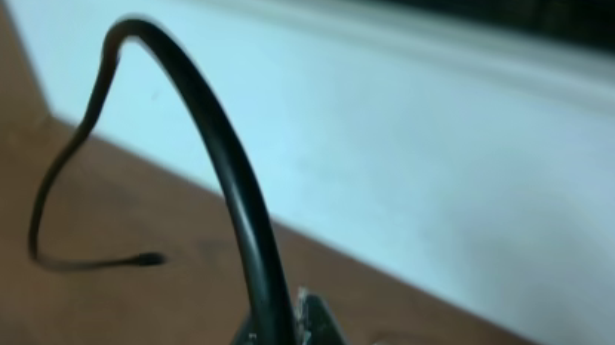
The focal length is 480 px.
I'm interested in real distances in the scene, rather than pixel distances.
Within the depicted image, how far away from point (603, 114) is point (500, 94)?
86mm

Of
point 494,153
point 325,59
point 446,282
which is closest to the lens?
point 494,153

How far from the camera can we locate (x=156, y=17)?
642mm

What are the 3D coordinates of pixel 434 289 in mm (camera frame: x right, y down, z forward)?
(175, 162, 679)

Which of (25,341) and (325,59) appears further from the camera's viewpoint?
(25,341)

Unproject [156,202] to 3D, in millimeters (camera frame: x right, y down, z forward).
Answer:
(-261, 51, 815)

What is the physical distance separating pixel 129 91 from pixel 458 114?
21.61 inches

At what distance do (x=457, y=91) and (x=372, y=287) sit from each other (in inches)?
12.83

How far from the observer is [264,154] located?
0.698m

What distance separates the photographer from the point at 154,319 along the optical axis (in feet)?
2.160

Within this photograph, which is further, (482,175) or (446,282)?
(446,282)

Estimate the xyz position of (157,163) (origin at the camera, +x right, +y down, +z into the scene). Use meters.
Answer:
(-0.280, -0.017, 0.883)

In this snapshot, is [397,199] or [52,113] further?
[52,113]

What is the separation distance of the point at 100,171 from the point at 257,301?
0.881 metres

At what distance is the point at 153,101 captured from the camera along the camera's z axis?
2.542ft

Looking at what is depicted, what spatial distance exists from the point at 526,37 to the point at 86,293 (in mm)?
649

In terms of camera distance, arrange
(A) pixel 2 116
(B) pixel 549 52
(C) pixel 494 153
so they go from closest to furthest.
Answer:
(B) pixel 549 52 → (C) pixel 494 153 → (A) pixel 2 116

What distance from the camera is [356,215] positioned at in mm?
671

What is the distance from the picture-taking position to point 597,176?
46.1 cm

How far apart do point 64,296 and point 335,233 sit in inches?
16.08

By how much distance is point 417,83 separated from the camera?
0.502m

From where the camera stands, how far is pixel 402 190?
59.6 cm

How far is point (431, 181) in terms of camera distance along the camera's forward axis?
22.21 inches
